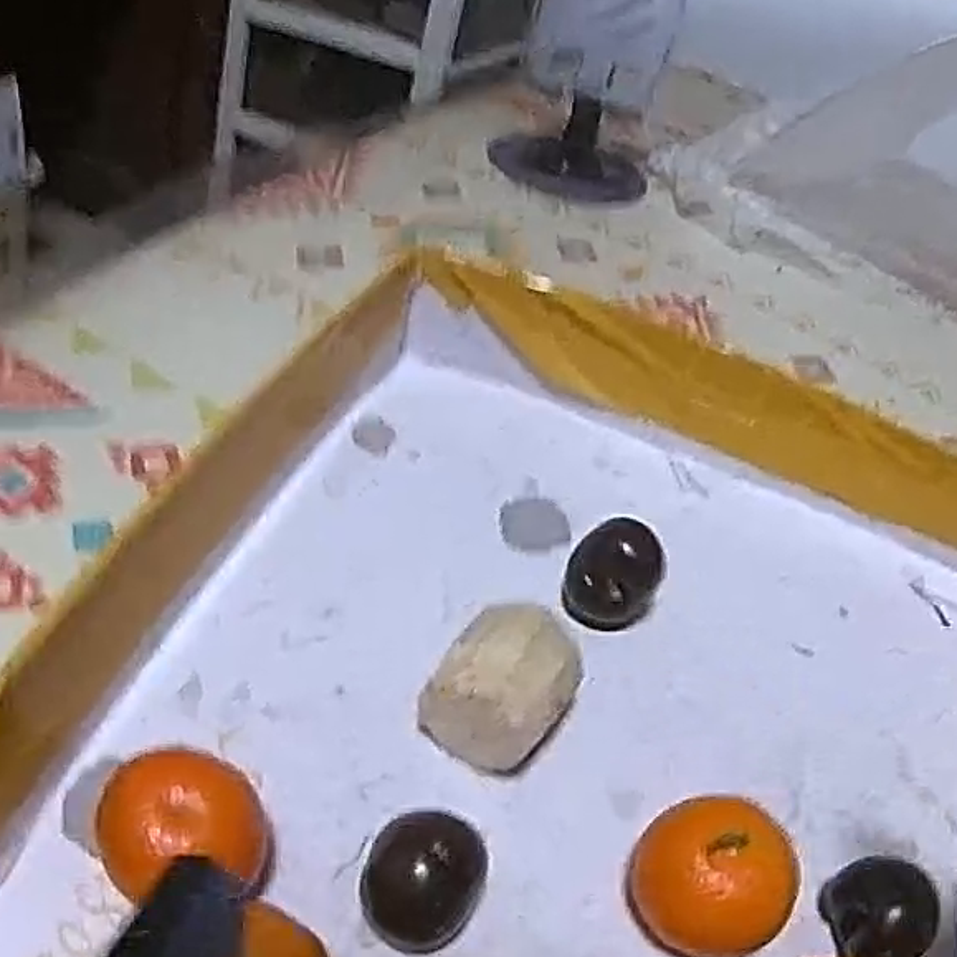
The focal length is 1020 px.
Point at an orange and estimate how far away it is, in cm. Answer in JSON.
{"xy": [714, 873], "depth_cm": 20.2}
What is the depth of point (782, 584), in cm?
31.0
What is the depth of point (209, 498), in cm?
23.7
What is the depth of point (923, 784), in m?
0.270
